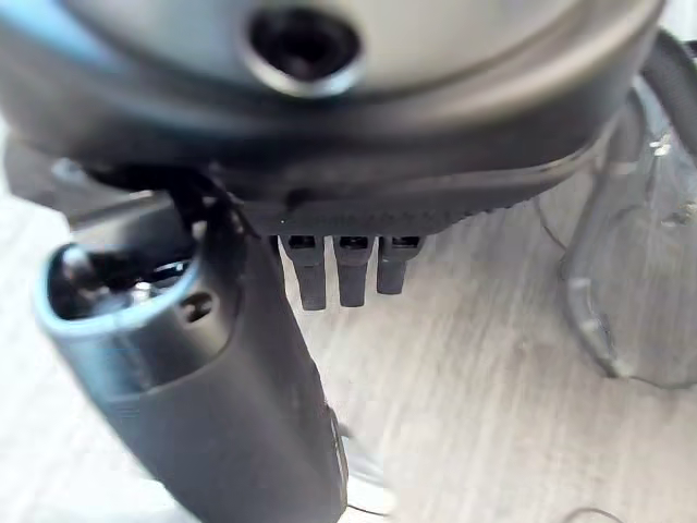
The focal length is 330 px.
I need to know if the spot at pixel column 274, row 133 is closer than 9 cm to the camera. yep
Estimate how far from the lens the spot at pixel column 209, row 421 is. Report lengths in centimetres. 6.4 cm
For this image, is the spot at pixel column 199, row 380 less than 3 cm away from the camera? nope
